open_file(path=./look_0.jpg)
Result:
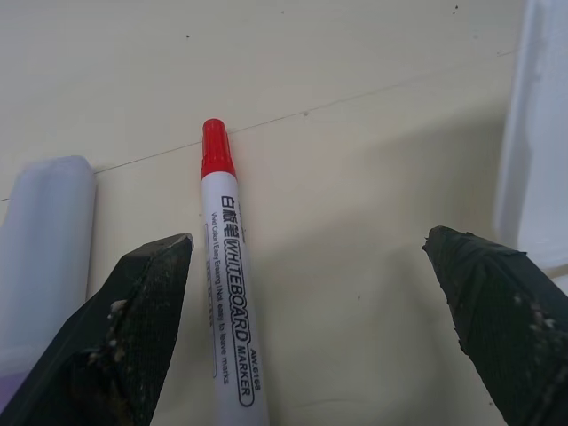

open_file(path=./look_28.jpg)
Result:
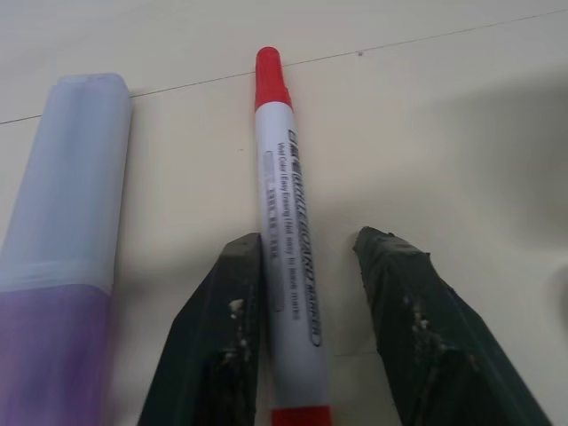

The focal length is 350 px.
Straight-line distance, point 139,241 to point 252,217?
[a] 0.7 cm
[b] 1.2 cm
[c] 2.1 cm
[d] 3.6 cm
d

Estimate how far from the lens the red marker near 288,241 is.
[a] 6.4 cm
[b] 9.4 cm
b

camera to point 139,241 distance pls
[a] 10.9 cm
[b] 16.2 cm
a

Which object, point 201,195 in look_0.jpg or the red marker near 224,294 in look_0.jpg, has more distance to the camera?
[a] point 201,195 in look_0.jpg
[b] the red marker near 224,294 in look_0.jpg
a

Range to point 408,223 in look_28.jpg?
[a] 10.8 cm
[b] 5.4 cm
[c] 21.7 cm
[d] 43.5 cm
a

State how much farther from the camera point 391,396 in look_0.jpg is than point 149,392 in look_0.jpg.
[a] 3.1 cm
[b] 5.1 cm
a

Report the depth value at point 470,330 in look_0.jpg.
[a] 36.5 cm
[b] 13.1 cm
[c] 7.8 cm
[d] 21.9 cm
c

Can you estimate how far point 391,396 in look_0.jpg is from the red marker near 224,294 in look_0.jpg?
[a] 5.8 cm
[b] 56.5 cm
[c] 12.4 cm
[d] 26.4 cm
a

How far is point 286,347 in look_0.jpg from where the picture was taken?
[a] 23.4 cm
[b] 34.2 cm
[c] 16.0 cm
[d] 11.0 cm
d

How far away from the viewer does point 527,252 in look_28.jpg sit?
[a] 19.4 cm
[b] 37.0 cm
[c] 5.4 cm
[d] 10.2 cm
d

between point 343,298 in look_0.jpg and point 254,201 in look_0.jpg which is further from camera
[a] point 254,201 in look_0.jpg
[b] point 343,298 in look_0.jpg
a

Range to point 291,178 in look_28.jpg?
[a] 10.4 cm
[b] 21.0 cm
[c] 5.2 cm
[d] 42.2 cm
a

